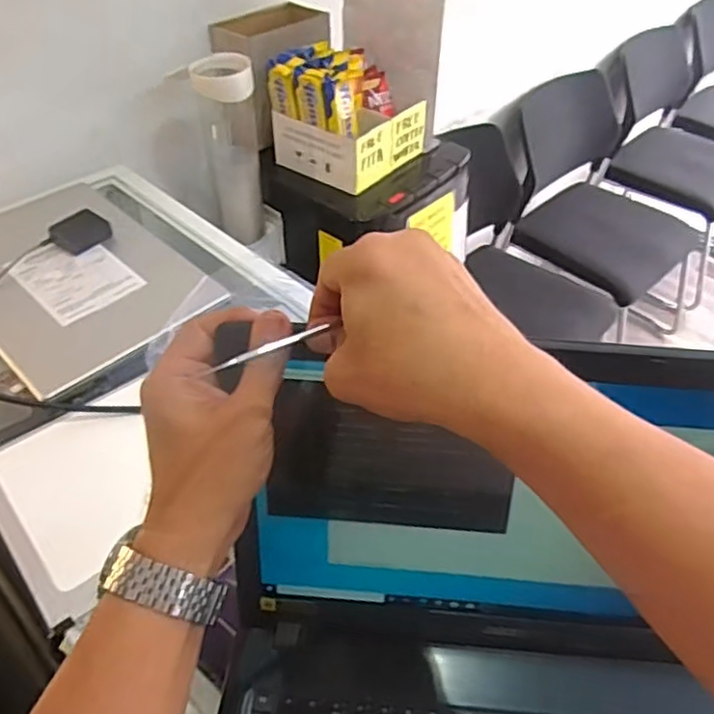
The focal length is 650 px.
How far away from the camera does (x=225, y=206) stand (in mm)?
1024

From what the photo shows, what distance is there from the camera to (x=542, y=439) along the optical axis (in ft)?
0.845

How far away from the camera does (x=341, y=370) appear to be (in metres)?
0.309

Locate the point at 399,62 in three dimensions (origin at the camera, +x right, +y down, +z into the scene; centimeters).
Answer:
(7.3, -50.4, 109.0)

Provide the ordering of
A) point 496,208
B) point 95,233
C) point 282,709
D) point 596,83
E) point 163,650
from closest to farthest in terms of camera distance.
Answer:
point 163,650
point 282,709
point 95,233
point 496,208
point 596,83

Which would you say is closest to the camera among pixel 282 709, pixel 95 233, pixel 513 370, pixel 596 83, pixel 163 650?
pixel 513 370

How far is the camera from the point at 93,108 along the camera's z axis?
109.8 cm

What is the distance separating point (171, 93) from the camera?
3.348ft

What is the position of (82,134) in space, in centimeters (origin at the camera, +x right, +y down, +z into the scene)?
(-45.5, -37.0, 108.4)

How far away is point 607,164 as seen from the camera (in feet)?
7.095

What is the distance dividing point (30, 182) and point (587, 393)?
100.8 cm

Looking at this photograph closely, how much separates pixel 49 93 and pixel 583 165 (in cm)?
166.7

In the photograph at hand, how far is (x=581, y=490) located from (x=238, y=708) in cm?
30.5

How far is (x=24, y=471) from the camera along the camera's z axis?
609mm

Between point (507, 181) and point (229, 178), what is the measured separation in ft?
3.314

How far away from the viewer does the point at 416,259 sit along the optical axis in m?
0.295

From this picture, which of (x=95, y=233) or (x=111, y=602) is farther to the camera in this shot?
(x=95, y=233)

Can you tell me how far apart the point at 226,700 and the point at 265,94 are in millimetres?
882

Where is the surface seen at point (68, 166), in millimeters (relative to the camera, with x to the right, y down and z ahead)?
(-468, -311, 1066)

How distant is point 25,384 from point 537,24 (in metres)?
2.062

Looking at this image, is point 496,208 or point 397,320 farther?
point 496,208

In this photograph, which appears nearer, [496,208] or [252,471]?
[252,471]

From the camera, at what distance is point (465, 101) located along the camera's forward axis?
172.3cm
